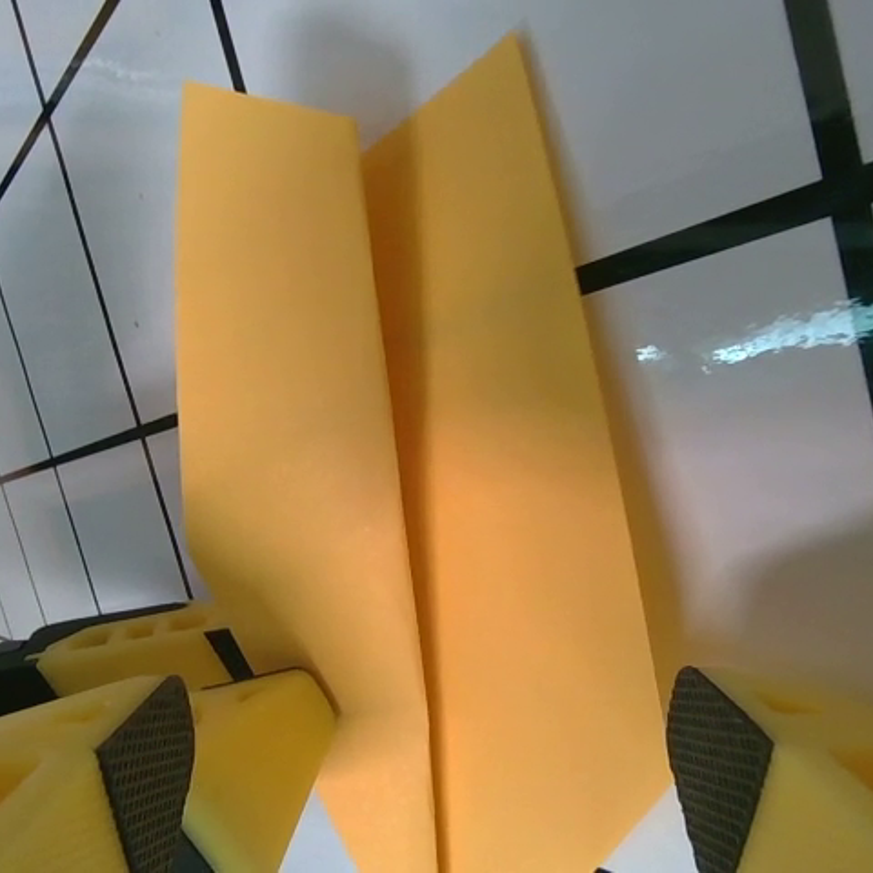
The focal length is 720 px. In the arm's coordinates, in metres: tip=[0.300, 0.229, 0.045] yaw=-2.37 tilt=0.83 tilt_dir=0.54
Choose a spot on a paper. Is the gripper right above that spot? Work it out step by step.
Paper: at (415, 455)
Going straight down, the gripper lands at: (570, 621)
Offset right in the image ≈ -0.036 m
Offset up in the image ≈ 0.019 m
Image right, in the arm's axes = (cos(yaw), sin(yaw)) = (cos(-2.37), sin(-2.37)) = (-0.717, -0.697)
Image up, in the arm's axes = (-sin(yaw), cos(yaw)) = (0.697, -0.717)
Move = offset right × image right + offset up × image up = -0.036 × (-0.717, -0.697) + 0.019 × (0.697, -0.717) = (0.039, 0.011) m
Target = tip + move = (0.300, 0.229) + (0.039, 0.011) = (0.339, 0.240) m
Length of the move = √(0.039² + 0.011²) = 0.041 m
Lined up (within 0.02 m)? 0.041 ≥ 0.02, so no
